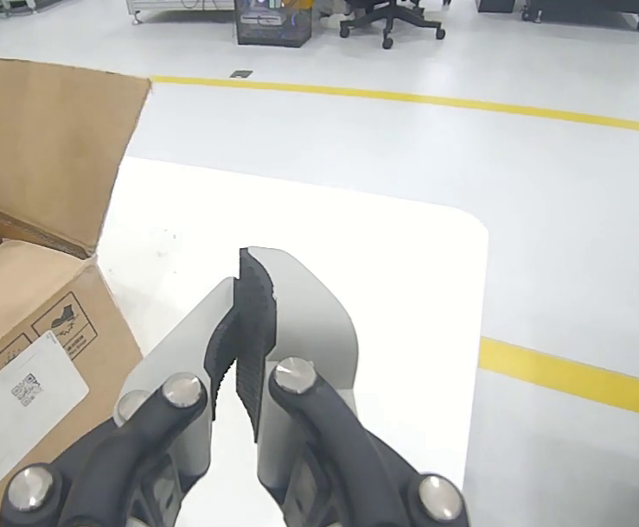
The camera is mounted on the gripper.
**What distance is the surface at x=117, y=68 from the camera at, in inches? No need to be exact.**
102 in

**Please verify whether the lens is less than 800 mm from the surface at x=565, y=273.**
no

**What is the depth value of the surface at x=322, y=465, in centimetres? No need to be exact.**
8 cm

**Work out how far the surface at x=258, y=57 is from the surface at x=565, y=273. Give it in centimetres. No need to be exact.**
216 cm

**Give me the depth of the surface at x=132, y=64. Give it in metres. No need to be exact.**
2.63 m

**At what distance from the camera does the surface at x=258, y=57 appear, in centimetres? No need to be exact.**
262 cm

